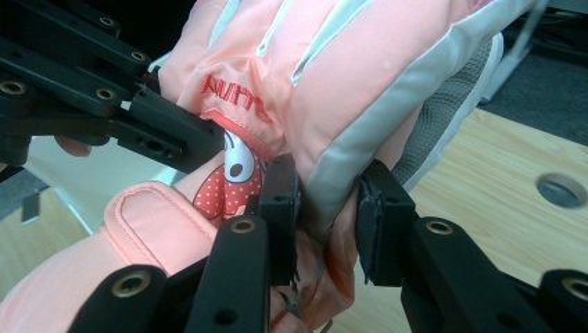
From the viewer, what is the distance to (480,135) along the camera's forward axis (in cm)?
40.8

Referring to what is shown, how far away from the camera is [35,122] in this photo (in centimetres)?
8.5

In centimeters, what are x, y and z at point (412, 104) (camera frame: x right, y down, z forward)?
(3.1, -1.6, 7.8)

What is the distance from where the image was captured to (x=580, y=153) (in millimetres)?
371

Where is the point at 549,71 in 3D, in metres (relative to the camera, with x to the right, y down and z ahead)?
(1.171, -0.436, 1.360)

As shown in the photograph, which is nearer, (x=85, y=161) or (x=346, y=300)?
(x=346, y=300)

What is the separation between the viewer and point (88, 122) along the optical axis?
0.310 feet

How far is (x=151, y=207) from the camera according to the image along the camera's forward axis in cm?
8.8

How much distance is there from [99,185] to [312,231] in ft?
1.128

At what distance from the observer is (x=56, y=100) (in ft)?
0.295

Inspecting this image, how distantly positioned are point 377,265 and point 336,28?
0.218ft

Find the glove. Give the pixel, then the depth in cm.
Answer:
[333, 83], 8.2 cm

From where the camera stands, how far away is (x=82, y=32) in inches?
4.49

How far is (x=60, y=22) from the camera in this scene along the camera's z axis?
110 mm

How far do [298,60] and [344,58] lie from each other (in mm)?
15

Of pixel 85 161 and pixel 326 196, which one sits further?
pixel 85 161

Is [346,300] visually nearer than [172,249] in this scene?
No
